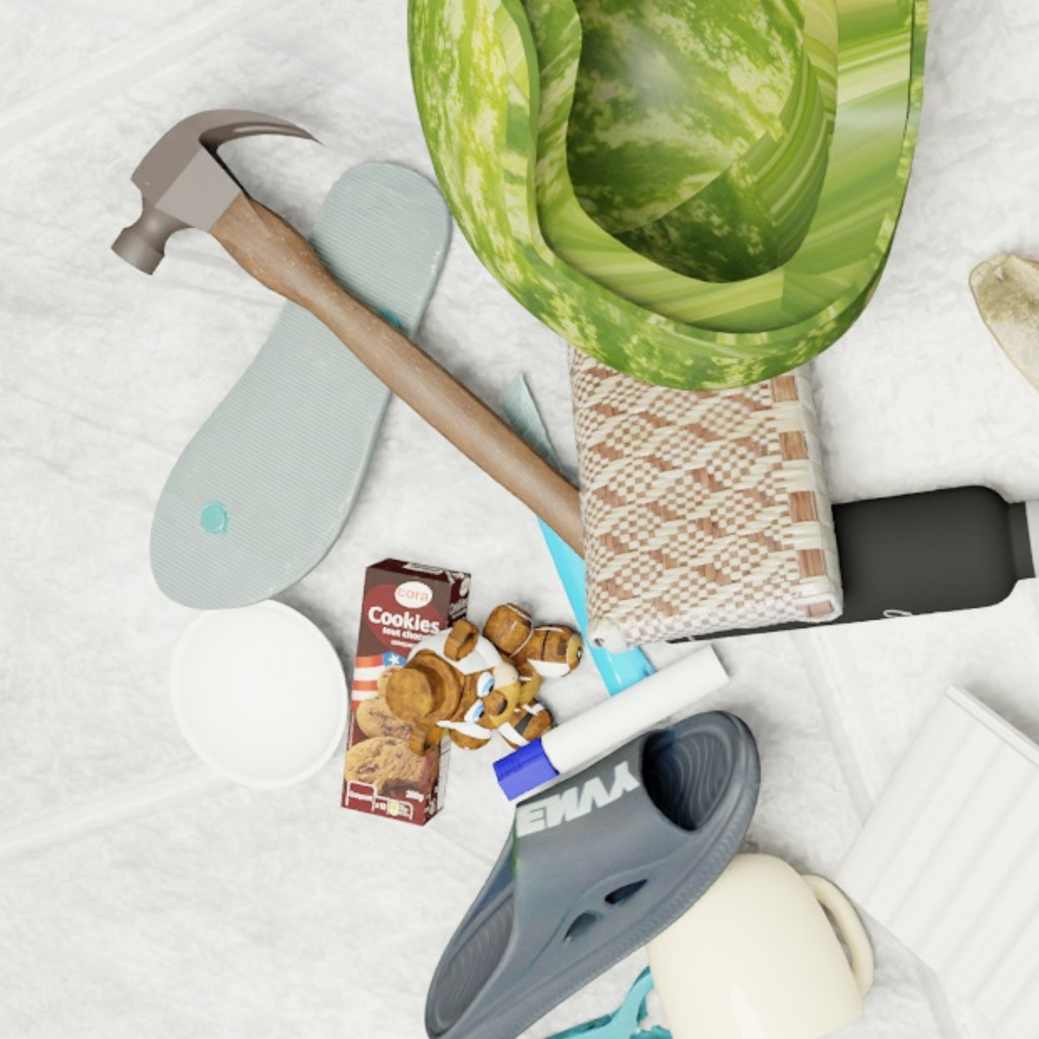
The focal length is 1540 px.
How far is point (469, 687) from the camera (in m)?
0.780
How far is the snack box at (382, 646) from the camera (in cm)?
86.6
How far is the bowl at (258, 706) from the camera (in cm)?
88.4
